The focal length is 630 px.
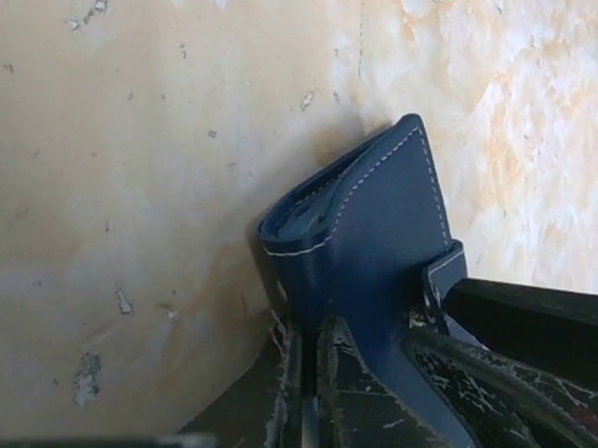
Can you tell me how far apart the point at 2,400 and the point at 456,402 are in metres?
0.10

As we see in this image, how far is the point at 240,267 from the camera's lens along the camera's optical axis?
142 millimetres

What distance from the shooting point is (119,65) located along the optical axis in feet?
0.38

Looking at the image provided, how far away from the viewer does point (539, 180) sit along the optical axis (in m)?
0.31

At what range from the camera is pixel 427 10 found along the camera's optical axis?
0.693 ft

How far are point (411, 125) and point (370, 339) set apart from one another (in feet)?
0.19

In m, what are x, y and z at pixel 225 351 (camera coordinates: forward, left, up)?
(0.138, 0.016, -0.028)

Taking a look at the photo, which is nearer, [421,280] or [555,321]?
[555,321]

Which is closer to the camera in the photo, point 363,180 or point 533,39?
point 363,180

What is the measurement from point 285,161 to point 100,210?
0.05 meters

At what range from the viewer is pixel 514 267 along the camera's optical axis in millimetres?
282

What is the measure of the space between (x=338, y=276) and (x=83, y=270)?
56 millimetres

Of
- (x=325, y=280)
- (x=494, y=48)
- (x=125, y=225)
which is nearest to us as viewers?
(x=125, y=225)

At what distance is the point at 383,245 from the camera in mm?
156

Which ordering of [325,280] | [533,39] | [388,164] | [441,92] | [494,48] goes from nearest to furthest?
[325,280], [388,164], [441,92], [494,48], [533,39]

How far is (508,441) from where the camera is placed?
0.14 m

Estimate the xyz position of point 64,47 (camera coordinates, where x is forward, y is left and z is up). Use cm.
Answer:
(10.7, 4.0, 3.0)

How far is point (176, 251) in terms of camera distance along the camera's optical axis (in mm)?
127

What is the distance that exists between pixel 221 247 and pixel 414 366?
0.202ft

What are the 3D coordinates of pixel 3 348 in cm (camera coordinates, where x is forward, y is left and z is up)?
(9.9, 4.7, -2.0)

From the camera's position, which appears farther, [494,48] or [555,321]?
[494,48]

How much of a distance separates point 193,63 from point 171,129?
15mm

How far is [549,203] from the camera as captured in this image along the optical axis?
1.058ft
